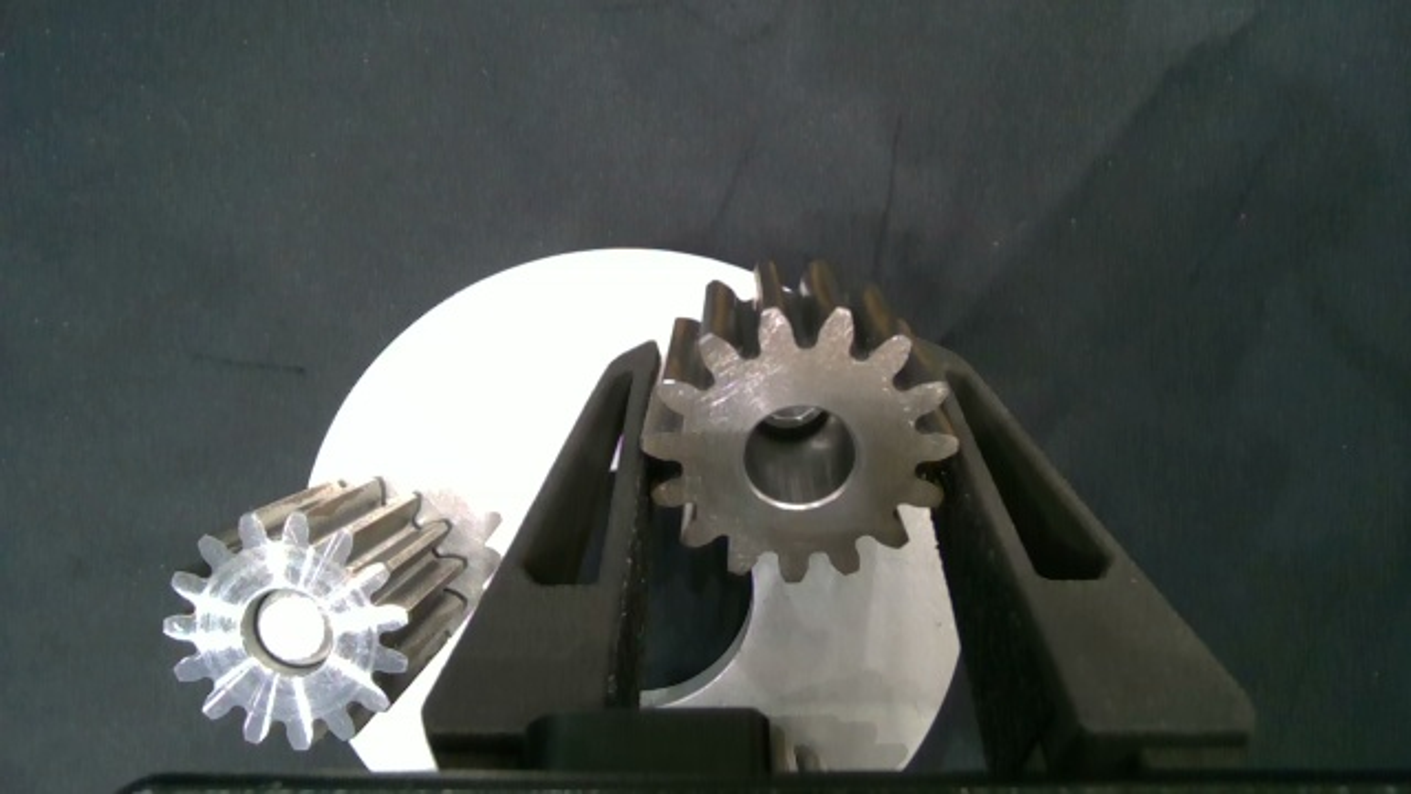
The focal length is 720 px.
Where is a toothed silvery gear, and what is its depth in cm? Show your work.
Location: (331, 603)
Edges: (242, 517), (416, 673)
Span in the image = sqrt((416 - 242)^2 + (673 - 517)^2) = 234 px
Physical span ≈ 4.0 cm
Distance from the camera = focal length * physical span / span in the image = 720 * 4.0 / 234 = 12.3 cm
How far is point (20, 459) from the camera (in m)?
0.153
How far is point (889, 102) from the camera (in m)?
0.142
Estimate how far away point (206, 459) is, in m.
0.152
